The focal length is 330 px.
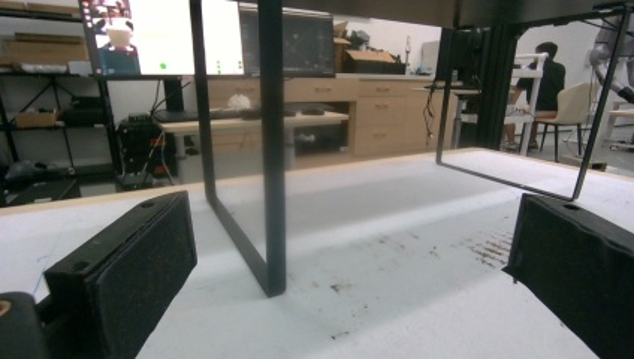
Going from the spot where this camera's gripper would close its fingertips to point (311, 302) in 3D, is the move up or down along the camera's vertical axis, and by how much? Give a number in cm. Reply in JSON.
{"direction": "down", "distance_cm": 6.6}

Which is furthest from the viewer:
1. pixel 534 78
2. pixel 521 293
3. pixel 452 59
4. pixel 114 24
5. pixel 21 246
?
pixel 534 78

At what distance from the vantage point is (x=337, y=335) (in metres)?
0.170

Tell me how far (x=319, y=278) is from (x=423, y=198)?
20.1 cm

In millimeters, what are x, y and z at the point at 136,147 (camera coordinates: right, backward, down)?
(-1030, -1841, -187)

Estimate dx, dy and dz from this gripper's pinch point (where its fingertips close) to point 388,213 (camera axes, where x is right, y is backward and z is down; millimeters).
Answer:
(61, -213, 26)

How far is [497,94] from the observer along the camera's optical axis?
3.349 feet

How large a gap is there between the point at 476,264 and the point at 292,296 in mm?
138

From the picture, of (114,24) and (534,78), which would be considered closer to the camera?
(114,24)

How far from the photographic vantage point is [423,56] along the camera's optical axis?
8.407ft

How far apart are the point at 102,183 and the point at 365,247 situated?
240.2cm

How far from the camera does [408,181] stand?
1.409ft

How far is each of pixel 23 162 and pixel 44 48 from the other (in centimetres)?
83.8

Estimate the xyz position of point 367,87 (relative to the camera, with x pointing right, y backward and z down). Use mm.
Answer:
(359, -2353, -671)

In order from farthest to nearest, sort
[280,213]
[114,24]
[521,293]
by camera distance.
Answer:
1. [114,24]
2. [521,293]
3. [280,213]

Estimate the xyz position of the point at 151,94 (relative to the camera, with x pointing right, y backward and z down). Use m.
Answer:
(-1.348, -2.628, -0.692)

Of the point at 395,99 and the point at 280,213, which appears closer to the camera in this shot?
the point at 280,213

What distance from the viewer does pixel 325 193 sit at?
383 millimetres

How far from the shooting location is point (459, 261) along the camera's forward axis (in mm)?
242

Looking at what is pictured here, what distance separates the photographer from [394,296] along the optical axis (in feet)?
0.662

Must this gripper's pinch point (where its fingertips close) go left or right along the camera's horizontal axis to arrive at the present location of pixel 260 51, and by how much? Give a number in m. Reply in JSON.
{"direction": "left", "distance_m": 0.037}

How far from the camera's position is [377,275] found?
0.730ft

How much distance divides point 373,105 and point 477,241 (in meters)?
2.220

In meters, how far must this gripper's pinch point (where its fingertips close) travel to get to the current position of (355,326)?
0.096

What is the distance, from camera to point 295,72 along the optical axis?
170.3 centimetres

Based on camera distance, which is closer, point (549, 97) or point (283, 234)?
point (283, 234)

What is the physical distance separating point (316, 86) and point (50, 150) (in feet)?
6.956
